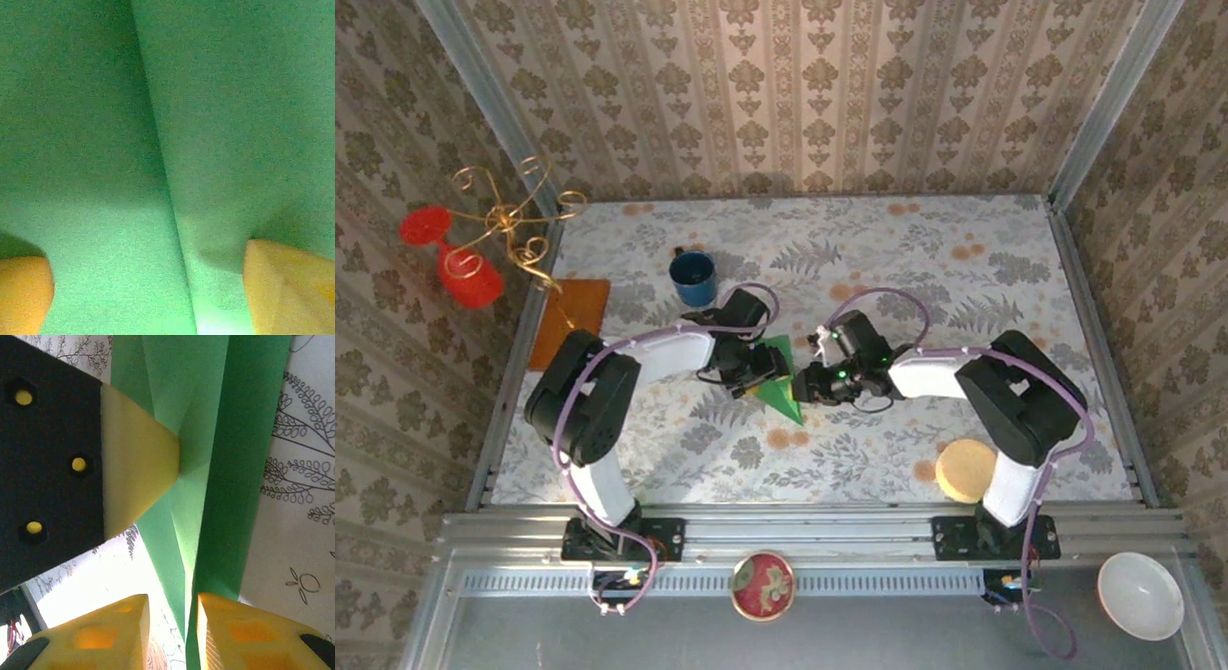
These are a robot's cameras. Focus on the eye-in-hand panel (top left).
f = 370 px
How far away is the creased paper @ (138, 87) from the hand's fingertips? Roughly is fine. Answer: 0.04 metres
